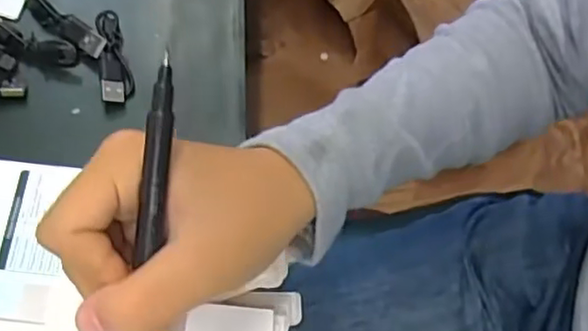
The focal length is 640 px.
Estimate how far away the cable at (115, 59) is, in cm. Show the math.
Edge pixels: (107, 10), (120, 106)
Physical size ≈ 5.6 cm
Size in the image = √((120 − 107)² + (106 − 10)²) = 97 px
Depth = focal length × physical size ÷ size in the image = 640 × 5.6 ÷ 97 = 36.9 cm
